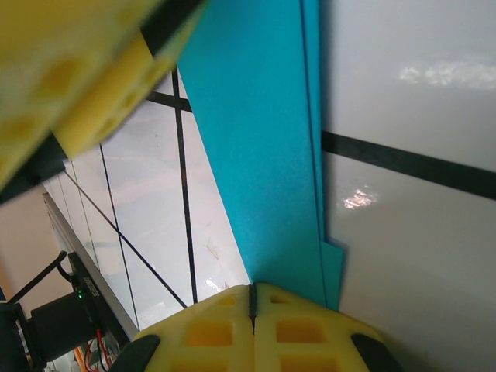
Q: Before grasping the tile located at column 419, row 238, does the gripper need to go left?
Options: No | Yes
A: No
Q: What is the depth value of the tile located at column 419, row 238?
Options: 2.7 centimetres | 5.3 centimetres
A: 5.3 centimetres
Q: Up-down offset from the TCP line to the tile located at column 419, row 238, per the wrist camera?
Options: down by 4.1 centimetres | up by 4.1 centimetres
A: up by 4.1 centimetres
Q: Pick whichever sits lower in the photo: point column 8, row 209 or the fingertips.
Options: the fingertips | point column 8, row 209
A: the fingertips
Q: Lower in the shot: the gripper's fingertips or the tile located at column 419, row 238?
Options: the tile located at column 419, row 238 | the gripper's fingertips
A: the gripper's fingertips
